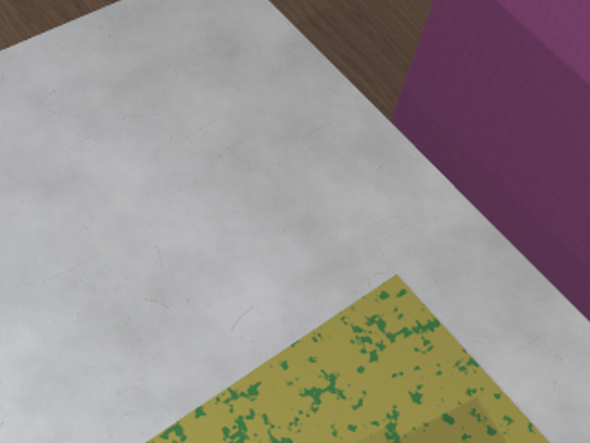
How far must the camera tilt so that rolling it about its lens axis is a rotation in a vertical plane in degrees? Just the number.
56

